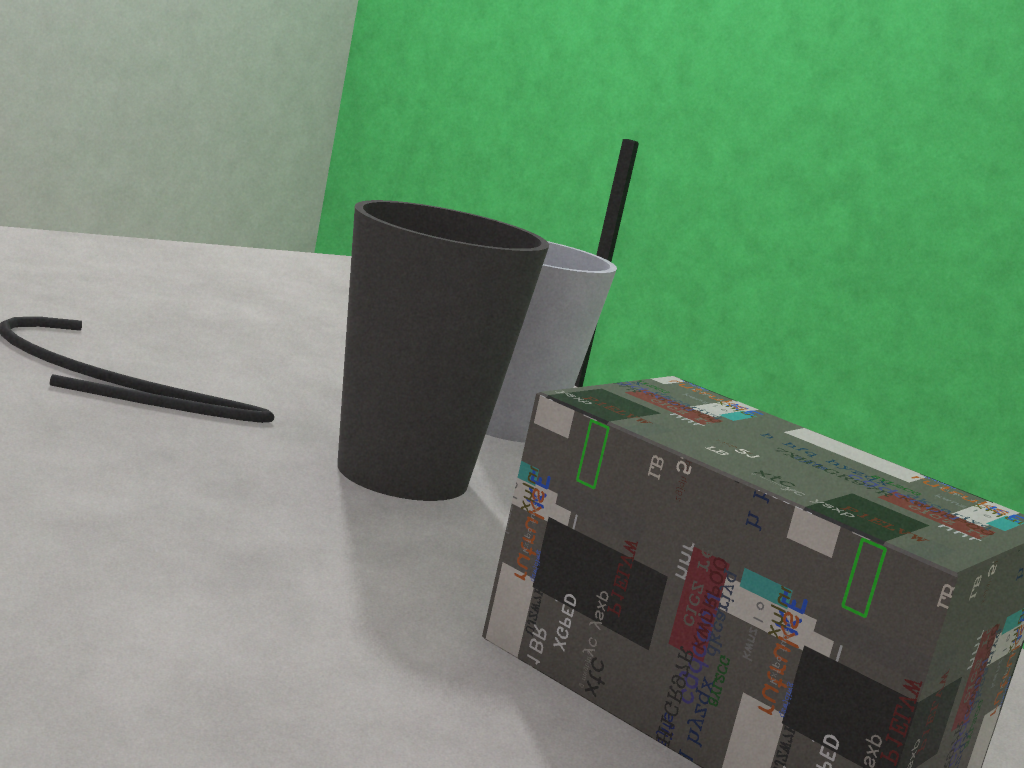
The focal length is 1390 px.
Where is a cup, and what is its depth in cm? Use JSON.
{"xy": [428, 342], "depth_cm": 49.6}
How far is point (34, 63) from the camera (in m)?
3.256
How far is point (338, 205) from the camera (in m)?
4.031
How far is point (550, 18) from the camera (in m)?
3.485
